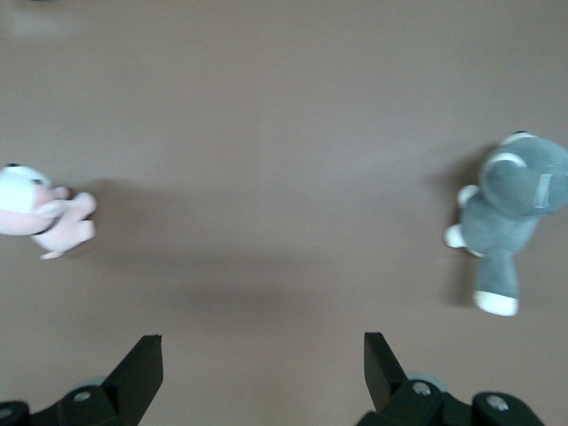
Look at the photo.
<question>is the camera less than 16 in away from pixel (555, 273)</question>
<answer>no</answer>
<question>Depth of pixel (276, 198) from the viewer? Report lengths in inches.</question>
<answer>It's 25 in away.</answer>
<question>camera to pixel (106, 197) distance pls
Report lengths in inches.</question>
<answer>27 in, roughly.</answer>
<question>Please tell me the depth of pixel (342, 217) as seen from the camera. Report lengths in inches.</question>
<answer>That's 25 in.</answer>
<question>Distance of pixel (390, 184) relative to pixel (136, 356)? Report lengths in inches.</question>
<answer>Roughly 22 in in a straight line.</answer>
